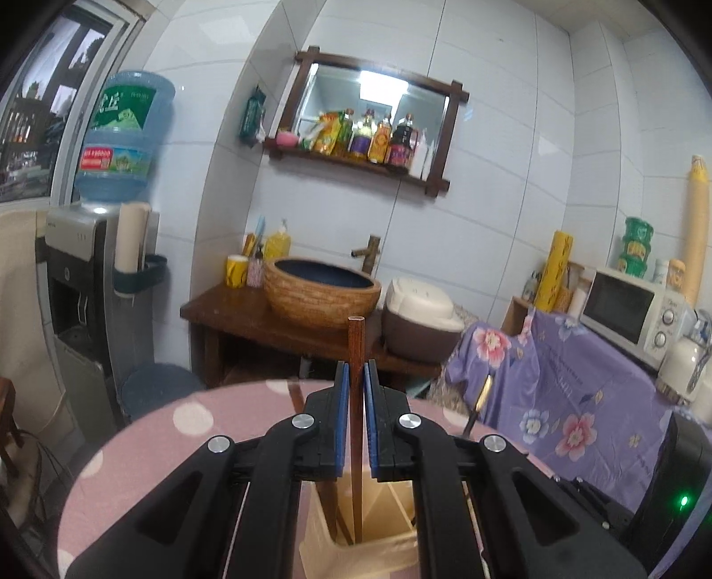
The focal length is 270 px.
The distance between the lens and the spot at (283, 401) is 46 centimeters.
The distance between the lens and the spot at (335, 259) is 113 centimeters.
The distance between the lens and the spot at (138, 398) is 57 centimeters.
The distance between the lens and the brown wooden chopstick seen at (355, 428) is 12 centimeters.
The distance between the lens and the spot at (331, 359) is 73 centimeters.
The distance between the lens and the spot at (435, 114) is 97 centimeters.
